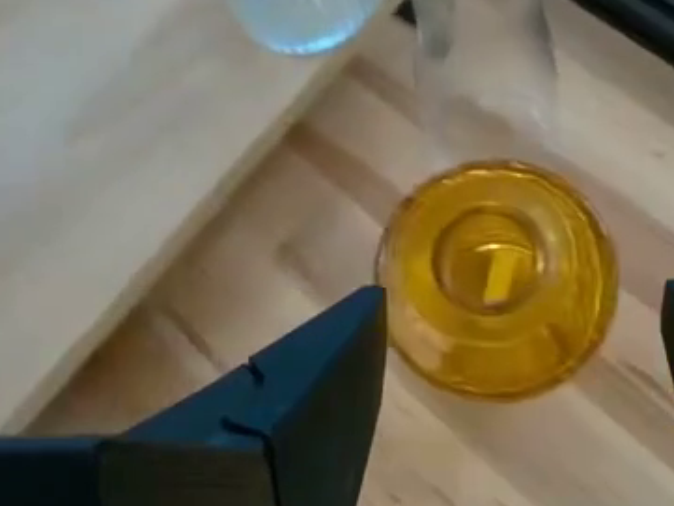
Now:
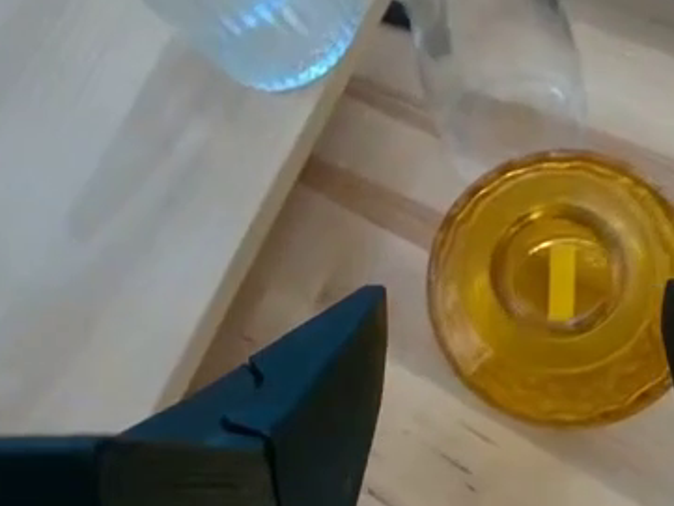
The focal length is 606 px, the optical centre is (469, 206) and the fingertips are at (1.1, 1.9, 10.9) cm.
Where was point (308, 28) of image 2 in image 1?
[326, 5]
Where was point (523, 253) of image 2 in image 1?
[466, 241]
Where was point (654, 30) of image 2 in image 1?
[636, 83]
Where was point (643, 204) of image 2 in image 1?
[577, 224]
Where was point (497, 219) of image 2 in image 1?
[449, 208]
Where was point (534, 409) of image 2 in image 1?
[446, 378]
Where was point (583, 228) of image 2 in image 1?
[520, 230]
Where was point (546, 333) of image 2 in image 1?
[469, 312]
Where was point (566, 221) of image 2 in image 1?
[508, 221]
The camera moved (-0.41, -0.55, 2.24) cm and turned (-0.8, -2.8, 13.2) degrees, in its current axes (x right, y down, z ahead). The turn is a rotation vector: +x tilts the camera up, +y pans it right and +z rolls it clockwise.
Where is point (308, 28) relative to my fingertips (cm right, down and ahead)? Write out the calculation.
Match in image 1: (326, 5)
Lens distortion: small
Without the rotation = (326, 5) rotated by (0.8, 2.8, -13.2) degrees = (314, 32)
Shift in x = 314 - 308 = 6 px, too small to triangulate
Estimated depth ~ 20.4 cm
Right of the camera = (x - centre x) * depth / focal length = (308 - 469) * 20.4 / 606 = -5.4 cm
Down from the camera = (y - centre y) * depth / focal length = (28 - 206) * 20.4 / 606 = -6.0 cm
Offset = (right, down, depth) - fingertips = (-5.4, -6.0, 20.4) - (1.1, 1.9, 10.9) = (-6.5, -7.9, 9.5) cm
Is that point where the fingertips would close? no
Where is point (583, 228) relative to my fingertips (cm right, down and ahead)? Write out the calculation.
Match in image 1: (520, 230)
Lens distortion: small
Without the rotation = (520, 230) rotated by (0.8, 2.8, -13.2) degrees = (553, 206)
Shift in x = 553 - 583 = -30 px
Pixels from centre = 553 - 469 = 84 px
Depth = (focal length * move right - pixels from centre * move ahead) / shift = (606 * (-0.41) - 84 * 2.24) / (-30) = (-248.46 - 188.16) / (-30) = -436.62 / (-30) = 14.6 cm
Right of the camera = (x - centre x) * depth / focal length = (583 - 469) * 14.6 / 606 = 2.7 cm
Down from the camera = (y - centre y) * depth / focal length = (228 - 206) * 14.6 / 606 = 0.5 cm
Offset = (right, down, depth) - fingertips = (2.7, 0.5, 14.6) - (1.1, 1.9, 10.9) = (1.6, -1.4, 3.7) cm
Is that point where the fingertips would close? no
